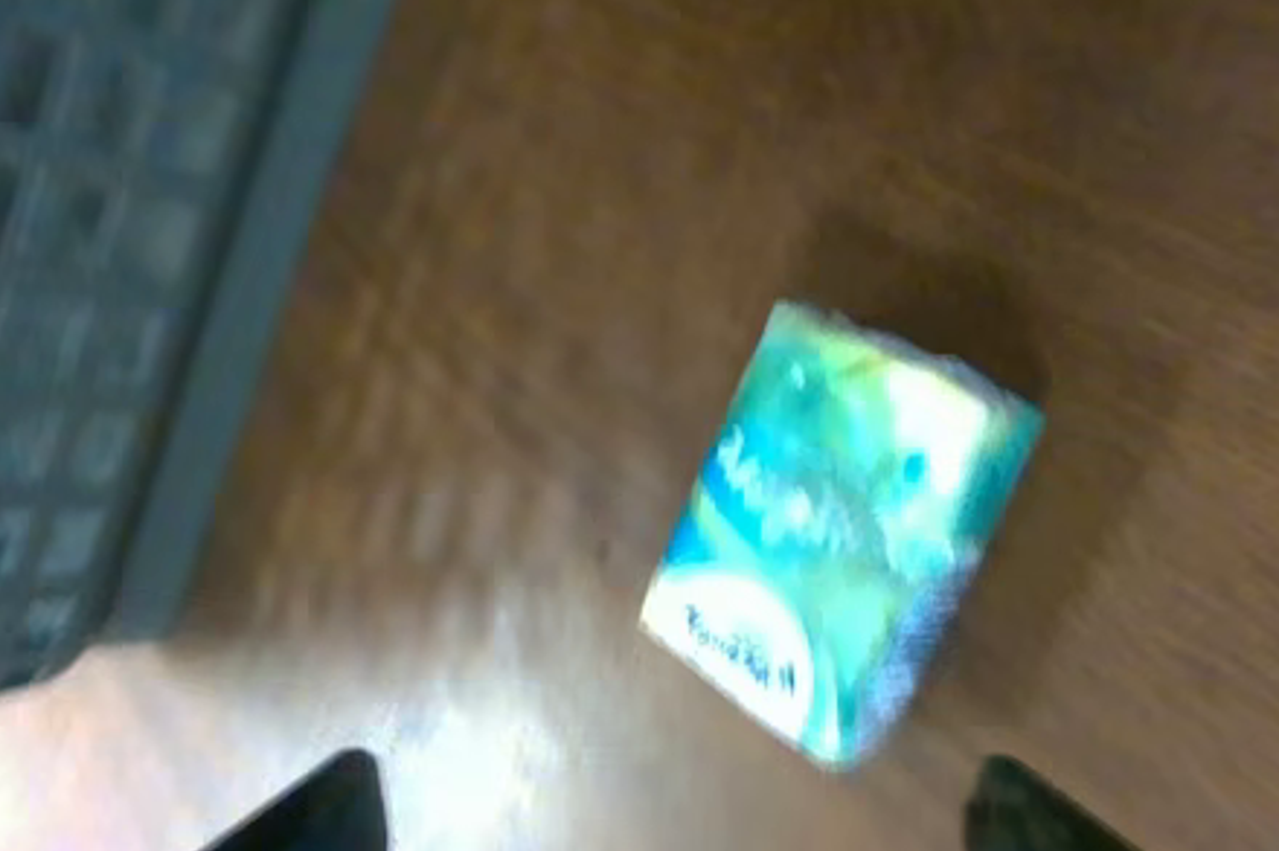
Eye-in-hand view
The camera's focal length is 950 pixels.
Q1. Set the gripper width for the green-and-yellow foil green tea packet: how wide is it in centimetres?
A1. 5.6 centimeters.

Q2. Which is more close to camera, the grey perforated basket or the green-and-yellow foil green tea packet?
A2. The green-and-yellow foil green tea packet.

